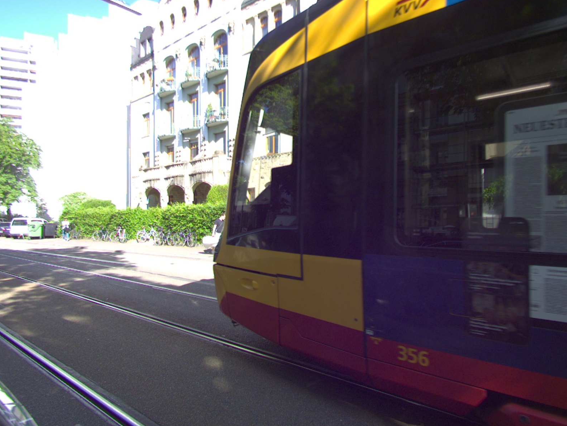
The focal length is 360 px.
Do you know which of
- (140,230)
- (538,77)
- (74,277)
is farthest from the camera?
(140,230)

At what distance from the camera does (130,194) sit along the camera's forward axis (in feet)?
110

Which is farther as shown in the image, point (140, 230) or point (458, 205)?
point (140, 230)

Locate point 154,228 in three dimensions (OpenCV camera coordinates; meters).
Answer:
(-8.23, 0.93, 22.83)

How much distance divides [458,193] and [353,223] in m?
0.79

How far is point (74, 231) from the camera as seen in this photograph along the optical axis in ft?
87.4

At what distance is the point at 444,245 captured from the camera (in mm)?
2204

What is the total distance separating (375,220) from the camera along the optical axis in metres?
2.71

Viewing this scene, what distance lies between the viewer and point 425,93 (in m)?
2.33

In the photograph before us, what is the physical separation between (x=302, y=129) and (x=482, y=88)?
1501 millimetres

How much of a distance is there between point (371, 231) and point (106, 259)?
13.8 meters

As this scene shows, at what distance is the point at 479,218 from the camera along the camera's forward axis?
2057 millimetres

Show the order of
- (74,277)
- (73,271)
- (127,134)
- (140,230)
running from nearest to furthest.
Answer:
(74,277), (73,271), (140,230), (127,134)

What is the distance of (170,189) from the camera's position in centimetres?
2629

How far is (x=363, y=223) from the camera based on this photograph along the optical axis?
261 centimetres

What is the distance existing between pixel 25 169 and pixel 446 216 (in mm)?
45395

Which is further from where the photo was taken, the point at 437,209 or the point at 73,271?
the point at 73,271

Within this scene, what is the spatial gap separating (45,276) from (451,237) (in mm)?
10627

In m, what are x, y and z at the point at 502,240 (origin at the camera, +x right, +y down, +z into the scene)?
(1.22, 0.15, 2.00)

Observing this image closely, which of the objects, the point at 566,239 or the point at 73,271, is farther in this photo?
the point at 73,271

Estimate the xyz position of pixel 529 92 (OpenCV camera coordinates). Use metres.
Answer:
(1.33, -0.64, 1.95)

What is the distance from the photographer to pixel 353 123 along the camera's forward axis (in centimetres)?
389

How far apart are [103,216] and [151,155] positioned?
29.3ft
